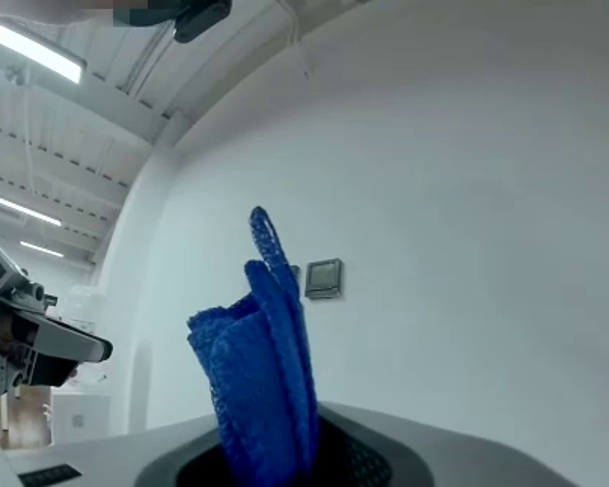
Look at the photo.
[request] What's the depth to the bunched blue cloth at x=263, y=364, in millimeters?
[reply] 70 millimeters
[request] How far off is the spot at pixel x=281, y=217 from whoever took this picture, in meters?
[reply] 0.720 meters
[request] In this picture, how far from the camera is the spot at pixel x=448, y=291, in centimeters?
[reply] 35.6 centimeters
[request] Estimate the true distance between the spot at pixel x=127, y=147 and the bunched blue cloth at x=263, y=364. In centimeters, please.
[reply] 345.3 centimeters
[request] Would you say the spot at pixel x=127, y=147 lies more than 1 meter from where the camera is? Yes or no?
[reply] yes
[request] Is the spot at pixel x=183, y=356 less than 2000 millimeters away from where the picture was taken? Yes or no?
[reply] yes
